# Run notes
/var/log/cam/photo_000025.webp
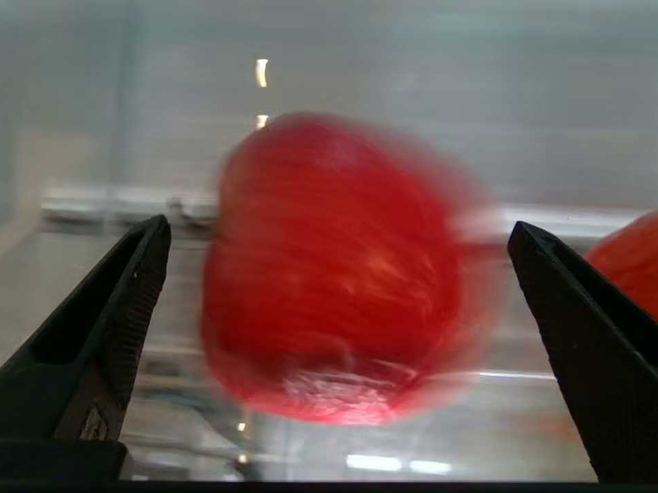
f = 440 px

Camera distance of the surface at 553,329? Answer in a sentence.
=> The camera's distance to the surface at 553,329 comes out to 10.3 cm.
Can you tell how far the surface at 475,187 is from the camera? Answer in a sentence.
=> Seen from the camera, the surface at 475,187 lies at a depth of 19.5 cm.
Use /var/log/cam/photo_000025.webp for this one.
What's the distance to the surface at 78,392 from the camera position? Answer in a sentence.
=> In camera coordinates, the surface at 78,392 has a depth of 6.8 cm.
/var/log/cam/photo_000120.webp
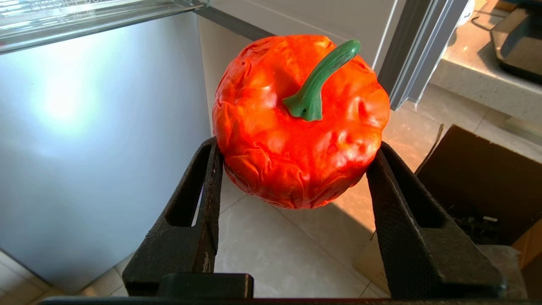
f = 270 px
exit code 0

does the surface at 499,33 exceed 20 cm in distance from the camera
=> yep
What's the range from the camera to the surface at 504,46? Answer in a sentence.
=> The z-distance from the camera to the surface at 504,46 is 48.6 cm.
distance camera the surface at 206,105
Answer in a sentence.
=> In this image, the depth of the surface at 206,105 is roughly 93.2 cm.
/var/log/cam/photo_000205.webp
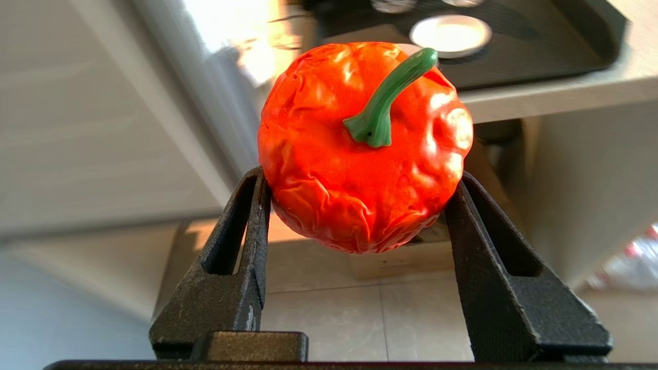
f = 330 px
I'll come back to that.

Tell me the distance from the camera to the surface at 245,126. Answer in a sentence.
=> Looking through the camera, the surface at 245,126 is about 42.1 cm away.
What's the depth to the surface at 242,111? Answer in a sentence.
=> The distance between the lens and the surface at 242,111 is 41.5 cm.
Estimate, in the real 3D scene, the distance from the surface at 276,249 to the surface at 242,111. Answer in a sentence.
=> distance from the surface at 276,249 to the surface at 242,111 is roughly 95.0 cm
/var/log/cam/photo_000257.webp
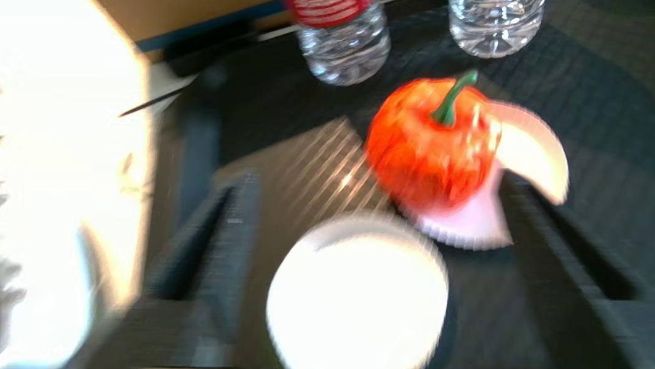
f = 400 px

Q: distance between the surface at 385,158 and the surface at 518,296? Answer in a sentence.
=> The vector from the surface at 385,158 to the surface at 518,296 has a length of 11.0 cm.
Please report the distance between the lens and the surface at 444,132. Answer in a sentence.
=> The surface at 444,132 lies at roughly 22.0 cm from the camera.
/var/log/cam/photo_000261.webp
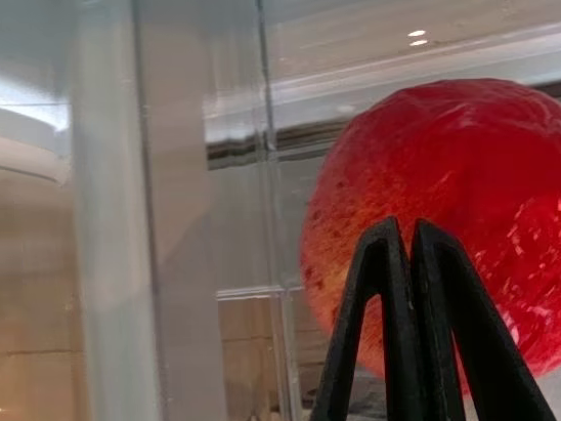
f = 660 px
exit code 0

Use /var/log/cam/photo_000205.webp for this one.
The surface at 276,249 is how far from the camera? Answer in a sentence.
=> Along the camera's viewing axis, the surface at 276,249 is 129.7 cm out.
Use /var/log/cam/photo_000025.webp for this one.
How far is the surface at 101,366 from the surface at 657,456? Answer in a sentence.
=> The surface at 101,366 and the surface at 657,456 sit about 9.6 cm from each other.
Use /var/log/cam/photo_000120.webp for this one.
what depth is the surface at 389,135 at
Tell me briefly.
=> The scene depth at the surface at 389,135 is 150.3 cm.
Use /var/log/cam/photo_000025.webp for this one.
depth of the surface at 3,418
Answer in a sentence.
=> The distance between the lens and the surface at 3,418 is 6.2 cm.
